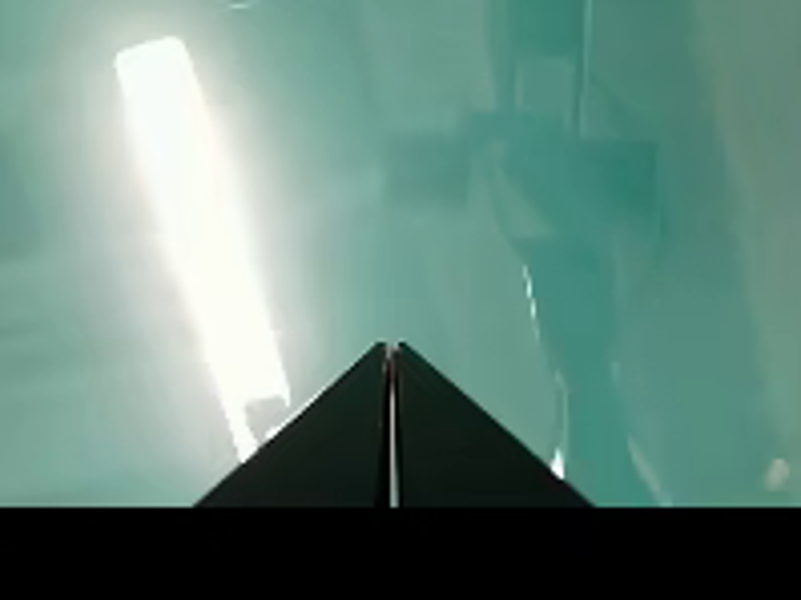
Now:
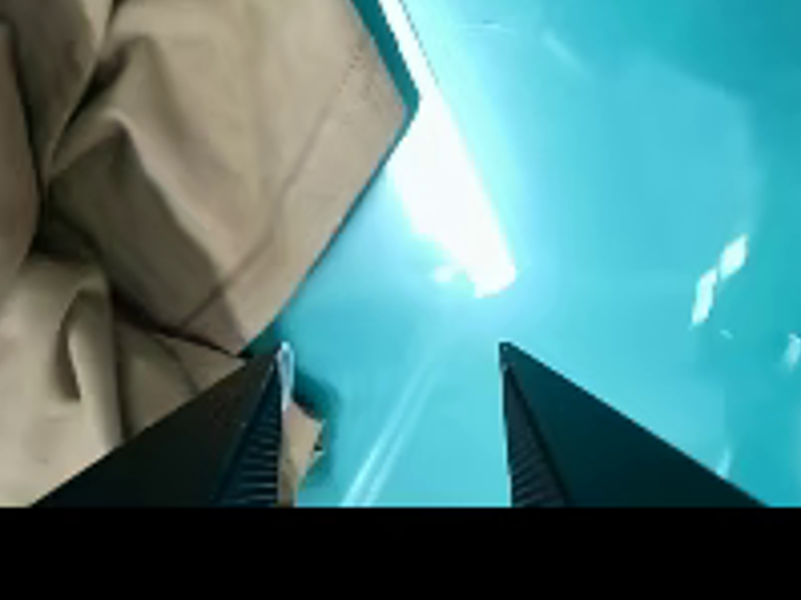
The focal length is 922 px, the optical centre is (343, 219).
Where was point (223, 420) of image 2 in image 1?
on the gripper
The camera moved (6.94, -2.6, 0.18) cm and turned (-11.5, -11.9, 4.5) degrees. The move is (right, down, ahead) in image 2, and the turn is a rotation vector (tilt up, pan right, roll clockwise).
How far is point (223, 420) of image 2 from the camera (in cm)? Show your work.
Same point in image 1: it moves with the camera, so can't triangulate
Depth ≈ 12.9 cm
